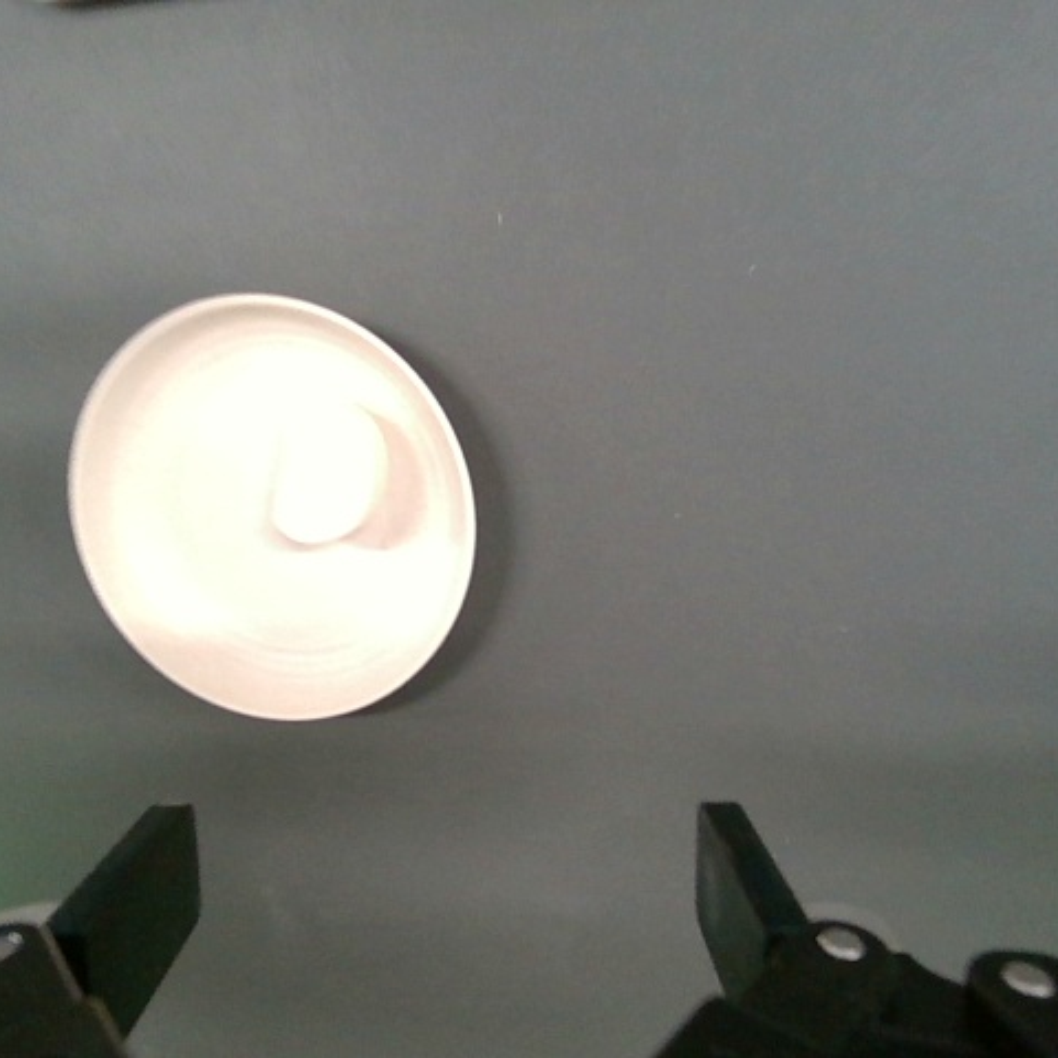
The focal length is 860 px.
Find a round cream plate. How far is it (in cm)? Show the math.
Position in the image: (272, 508)
Edges: (118, 353), (425, 660)
Size in pixels = √((425 - 118)² + (660 - 353)²) = 434 px
Physical size ≈ 19.8 cm
Distance from the camera = focal length × physical size / size in pixels = 860 × 19.8 / 434 = 39.2 cm
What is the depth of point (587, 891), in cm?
42.7
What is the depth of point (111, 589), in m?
0.408
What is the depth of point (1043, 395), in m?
0.345
